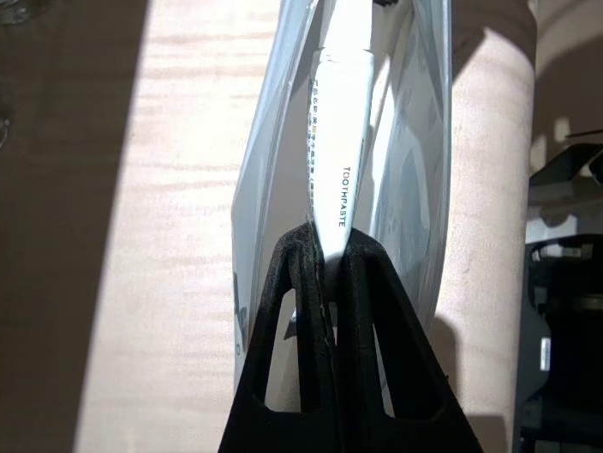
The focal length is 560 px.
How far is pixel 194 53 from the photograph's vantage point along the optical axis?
0.989 feet

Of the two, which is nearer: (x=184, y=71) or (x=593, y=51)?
(x=184, y=71)

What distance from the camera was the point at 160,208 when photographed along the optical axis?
0.28m

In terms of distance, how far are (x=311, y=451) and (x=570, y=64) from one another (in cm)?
118.6

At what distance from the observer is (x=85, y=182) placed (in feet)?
0.96

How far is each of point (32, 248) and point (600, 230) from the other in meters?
0.73

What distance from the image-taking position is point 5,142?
30.3cm

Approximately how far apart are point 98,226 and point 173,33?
0.11m

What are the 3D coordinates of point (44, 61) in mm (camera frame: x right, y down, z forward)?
(-144, -92, 311)

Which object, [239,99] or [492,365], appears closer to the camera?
[492,365]

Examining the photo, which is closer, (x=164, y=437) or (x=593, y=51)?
(x=164, y=437)

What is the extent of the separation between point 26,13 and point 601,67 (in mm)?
1074

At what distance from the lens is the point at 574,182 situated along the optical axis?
2.609 feet

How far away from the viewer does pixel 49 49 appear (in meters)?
0.31

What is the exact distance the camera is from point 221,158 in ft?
0.94

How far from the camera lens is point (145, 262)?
279mm

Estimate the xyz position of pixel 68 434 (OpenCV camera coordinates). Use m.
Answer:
(-0.116, 0.103, 0.264)
